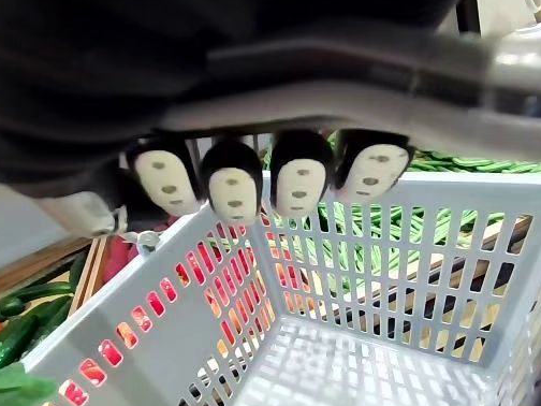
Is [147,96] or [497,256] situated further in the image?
[497,256]

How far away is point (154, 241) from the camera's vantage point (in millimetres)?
245

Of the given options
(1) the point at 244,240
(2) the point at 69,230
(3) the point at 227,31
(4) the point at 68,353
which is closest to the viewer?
(3) the point at 227,31

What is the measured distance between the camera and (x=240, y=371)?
0.320 metres

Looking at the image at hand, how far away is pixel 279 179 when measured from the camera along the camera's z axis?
0.090 meters

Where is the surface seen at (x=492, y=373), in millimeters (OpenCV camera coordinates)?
(181, 140, 280)

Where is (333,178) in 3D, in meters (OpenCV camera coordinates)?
(0.018, -0.007, 0.097)

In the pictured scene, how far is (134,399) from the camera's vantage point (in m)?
0.211

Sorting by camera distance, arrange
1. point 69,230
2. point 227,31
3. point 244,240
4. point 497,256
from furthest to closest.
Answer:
point 244,240
point 497,256
point 69,230
point 227,31

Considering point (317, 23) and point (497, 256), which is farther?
point (497, 256)

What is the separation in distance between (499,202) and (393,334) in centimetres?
17.9

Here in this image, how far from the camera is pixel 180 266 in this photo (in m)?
0.264

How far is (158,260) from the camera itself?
9.52 inches

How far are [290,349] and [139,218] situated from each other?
0.294 meters

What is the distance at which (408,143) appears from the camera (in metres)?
0.081

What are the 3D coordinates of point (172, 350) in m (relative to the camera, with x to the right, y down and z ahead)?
(-0.076, 0.115, 0.243)

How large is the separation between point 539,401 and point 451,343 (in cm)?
8.8

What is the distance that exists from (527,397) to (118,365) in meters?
0.256

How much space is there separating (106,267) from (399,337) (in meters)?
0.514

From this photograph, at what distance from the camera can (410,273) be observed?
0.322 metres

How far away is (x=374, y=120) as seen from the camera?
0.222 ft

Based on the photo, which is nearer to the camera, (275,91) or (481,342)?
(275,91)

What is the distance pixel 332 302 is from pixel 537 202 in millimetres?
193
